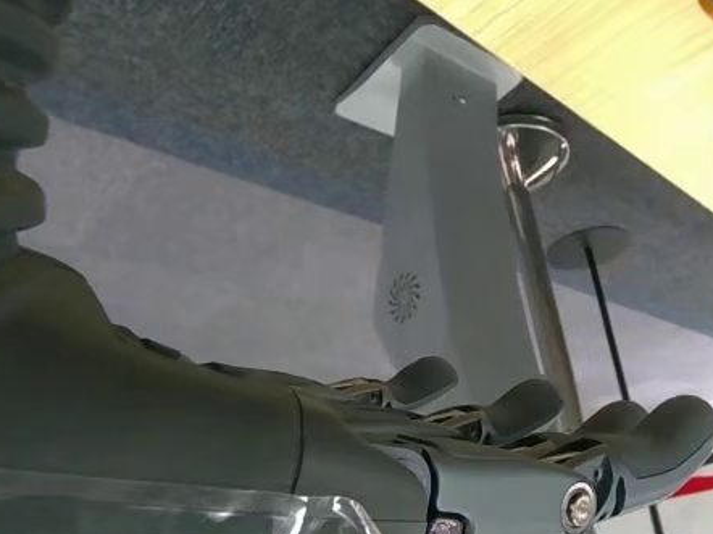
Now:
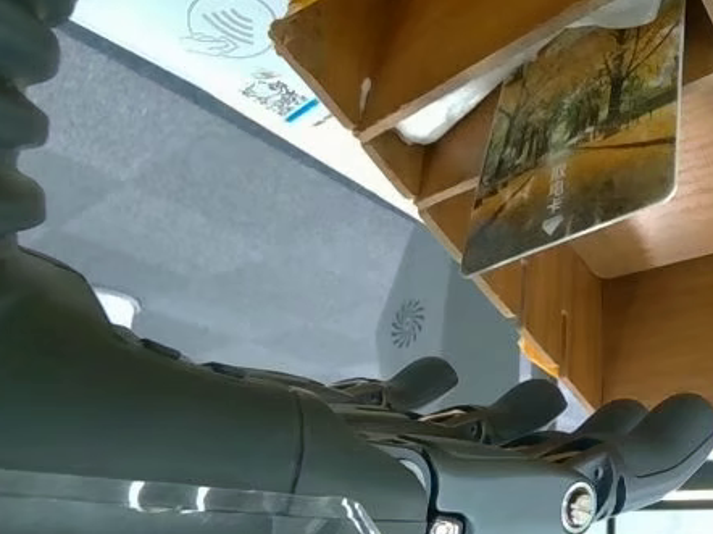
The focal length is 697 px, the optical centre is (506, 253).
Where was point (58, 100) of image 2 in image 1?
out of view
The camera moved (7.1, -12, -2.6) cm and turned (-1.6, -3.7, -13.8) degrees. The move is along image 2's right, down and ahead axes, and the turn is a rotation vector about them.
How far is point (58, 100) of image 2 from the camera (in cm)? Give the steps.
Match in image 1: out of view, so can't triangulate
Depth by eye ≈ 159.5 cm
